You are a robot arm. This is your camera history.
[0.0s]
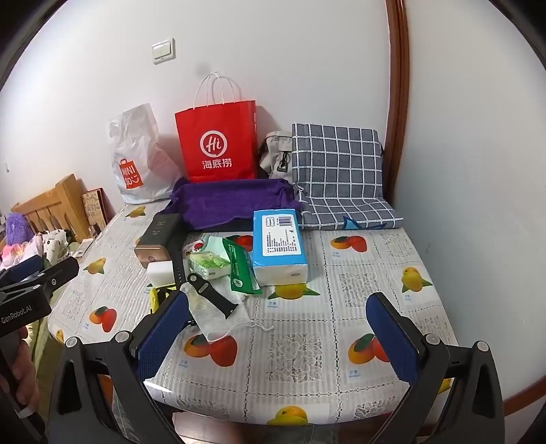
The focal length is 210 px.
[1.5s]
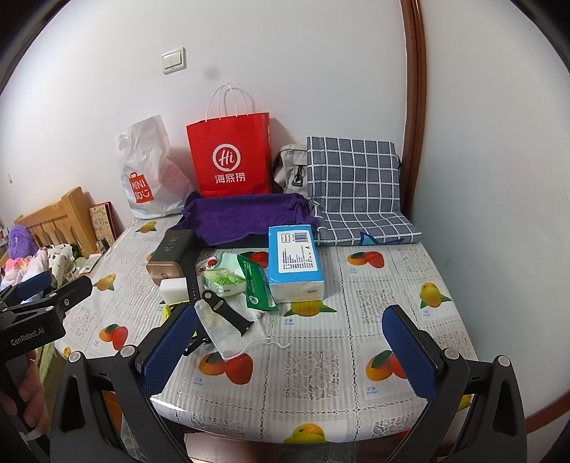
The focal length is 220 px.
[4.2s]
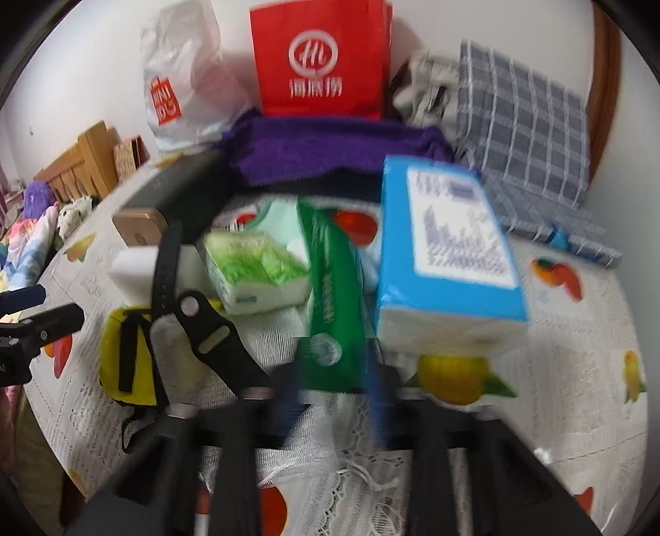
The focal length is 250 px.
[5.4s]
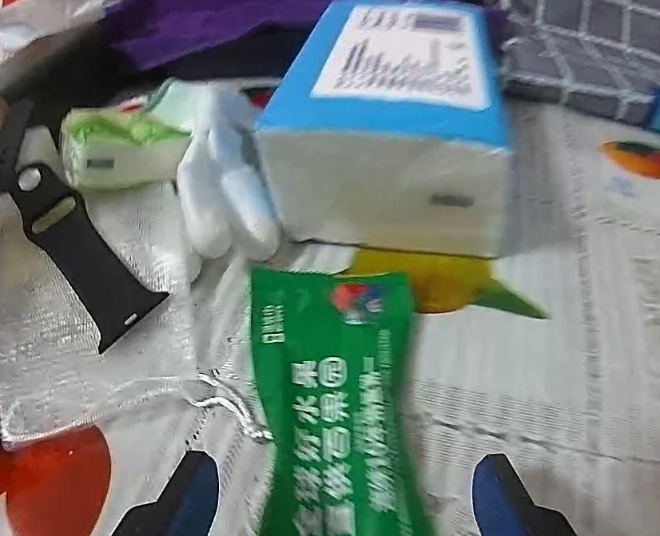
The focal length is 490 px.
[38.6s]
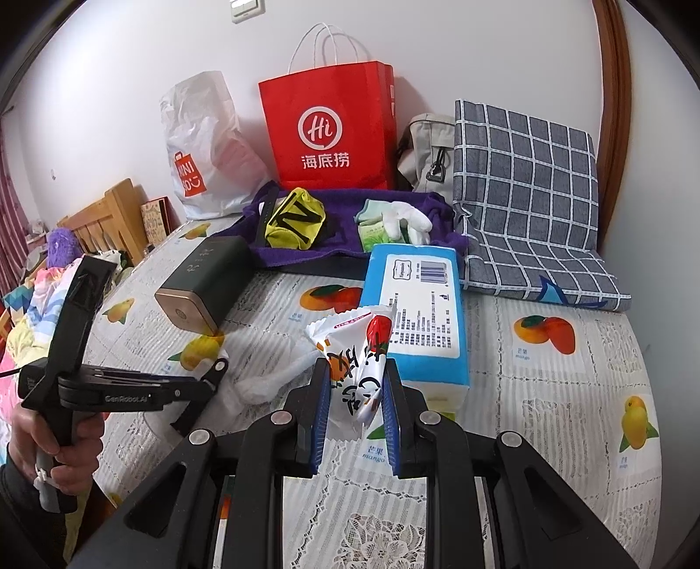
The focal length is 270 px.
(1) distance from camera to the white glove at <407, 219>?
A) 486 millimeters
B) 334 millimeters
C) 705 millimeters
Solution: B)
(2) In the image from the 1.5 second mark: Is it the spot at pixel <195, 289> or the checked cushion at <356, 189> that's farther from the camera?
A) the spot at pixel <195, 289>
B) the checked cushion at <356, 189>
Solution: B)
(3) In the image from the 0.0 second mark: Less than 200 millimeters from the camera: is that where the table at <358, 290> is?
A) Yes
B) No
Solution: B)
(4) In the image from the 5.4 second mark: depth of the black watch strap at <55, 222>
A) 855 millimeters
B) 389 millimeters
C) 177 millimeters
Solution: C)
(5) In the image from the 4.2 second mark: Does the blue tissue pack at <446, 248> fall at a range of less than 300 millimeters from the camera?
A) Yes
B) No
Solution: A)
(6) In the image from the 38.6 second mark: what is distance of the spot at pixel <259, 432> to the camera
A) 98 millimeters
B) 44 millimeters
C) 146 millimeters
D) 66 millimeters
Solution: D)
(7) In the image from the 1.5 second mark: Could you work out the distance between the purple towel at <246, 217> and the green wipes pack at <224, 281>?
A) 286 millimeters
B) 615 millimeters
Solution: A)
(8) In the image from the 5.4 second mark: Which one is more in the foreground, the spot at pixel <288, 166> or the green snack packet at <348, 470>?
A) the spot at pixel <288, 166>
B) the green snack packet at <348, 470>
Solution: B)
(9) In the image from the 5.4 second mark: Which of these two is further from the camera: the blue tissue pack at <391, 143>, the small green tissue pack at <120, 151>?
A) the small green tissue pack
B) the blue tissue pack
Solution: A)
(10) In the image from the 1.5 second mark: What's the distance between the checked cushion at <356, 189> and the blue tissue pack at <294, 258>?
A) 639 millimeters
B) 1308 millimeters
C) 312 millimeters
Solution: C)
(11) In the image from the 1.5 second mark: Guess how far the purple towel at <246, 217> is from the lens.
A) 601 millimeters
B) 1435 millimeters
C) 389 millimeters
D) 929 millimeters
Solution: A)
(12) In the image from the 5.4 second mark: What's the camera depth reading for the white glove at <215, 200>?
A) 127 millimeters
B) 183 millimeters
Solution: B)
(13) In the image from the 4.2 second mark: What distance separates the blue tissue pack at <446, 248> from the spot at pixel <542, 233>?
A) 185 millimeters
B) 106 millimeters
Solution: A)
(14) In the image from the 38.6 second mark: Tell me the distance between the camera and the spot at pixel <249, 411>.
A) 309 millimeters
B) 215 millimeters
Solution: B)
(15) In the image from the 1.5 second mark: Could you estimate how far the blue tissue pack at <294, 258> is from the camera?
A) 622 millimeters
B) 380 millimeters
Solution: B)
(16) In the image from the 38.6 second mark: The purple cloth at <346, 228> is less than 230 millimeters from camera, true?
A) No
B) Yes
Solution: A)
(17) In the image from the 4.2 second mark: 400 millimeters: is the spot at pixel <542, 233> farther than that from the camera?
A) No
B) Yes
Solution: A)
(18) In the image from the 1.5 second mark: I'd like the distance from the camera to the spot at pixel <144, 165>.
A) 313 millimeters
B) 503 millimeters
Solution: B)
